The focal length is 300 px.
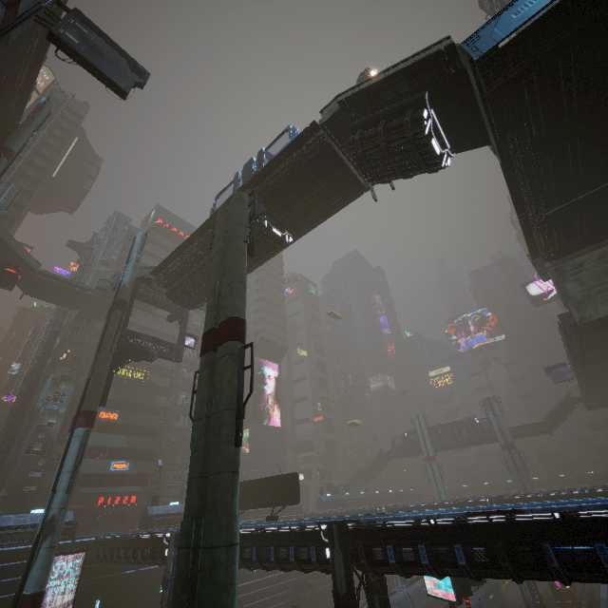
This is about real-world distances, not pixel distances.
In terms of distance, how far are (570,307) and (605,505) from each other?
70.2 feet

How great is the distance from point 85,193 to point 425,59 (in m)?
68.1

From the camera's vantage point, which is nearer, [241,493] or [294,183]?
[294,183]

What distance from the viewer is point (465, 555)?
34.7 feet

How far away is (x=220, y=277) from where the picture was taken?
14.3m

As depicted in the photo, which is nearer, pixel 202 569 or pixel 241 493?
pixel 202 569

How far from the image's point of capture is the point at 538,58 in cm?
1109

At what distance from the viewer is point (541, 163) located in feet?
50.6

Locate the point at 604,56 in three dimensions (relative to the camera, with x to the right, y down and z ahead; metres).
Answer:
(11.59, -9.54, 11.72)

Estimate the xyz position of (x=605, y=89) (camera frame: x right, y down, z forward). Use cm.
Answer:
(1263, -897, 1273)

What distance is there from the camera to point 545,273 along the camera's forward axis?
2242cm

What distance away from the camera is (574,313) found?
24.6m

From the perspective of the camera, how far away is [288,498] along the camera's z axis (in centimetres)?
2248

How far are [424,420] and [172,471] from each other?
48.3 m

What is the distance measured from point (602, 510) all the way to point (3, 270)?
4630cm

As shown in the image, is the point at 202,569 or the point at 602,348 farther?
the point at 602,348

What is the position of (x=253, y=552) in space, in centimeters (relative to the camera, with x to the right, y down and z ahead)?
(-268, 1310, 1603)

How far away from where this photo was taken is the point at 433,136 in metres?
13.7

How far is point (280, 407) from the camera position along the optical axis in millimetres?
67688

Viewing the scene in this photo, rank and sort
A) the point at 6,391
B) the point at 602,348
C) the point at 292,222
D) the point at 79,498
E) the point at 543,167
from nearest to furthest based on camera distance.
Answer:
the point at 543,167, the point at 292,222, the point at 602,348, the point at 79,498, the point at 6,391

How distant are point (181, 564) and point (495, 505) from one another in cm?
1265

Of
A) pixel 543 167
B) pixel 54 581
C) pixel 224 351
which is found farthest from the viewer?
pixel 54 581

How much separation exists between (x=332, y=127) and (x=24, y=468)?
45898 millimetres
